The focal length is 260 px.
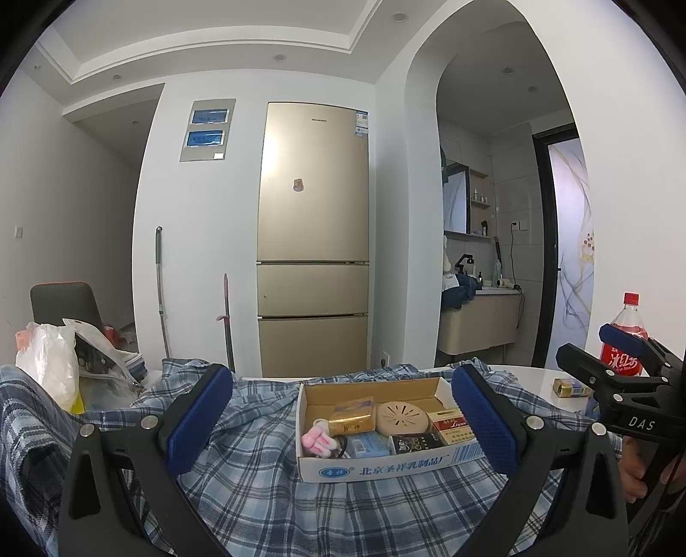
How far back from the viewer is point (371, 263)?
182.1cm

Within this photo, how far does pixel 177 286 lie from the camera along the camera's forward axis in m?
1.460

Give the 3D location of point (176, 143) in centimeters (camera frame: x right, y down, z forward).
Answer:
(-114.6, -99.9, 133.7)

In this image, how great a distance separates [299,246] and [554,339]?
197.7 centimetres

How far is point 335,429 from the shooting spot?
27.5cm

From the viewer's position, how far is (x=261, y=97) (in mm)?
1460

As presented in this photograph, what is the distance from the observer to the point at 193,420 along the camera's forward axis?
0.071m

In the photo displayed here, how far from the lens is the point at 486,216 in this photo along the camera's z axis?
6.738 ft

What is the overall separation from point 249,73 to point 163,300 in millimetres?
1770

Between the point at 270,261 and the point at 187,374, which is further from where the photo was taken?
the point at 270,261

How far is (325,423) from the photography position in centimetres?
28.0

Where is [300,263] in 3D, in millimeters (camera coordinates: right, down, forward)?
(-190, -113, 1169)

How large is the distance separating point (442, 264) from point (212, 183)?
5.004ft

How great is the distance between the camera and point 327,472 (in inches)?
8.77

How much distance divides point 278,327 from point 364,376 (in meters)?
0.731

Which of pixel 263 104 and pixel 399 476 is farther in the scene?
pixel 263 104

